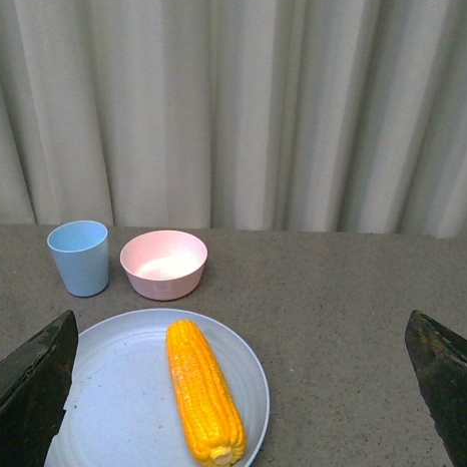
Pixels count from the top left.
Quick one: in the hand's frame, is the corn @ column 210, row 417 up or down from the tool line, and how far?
down 23.0 centimeters
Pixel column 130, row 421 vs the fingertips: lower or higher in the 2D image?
lower
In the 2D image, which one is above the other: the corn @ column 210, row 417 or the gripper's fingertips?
the gripper's fingertips
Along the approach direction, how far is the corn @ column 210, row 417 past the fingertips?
approximately 13.3 centimeters
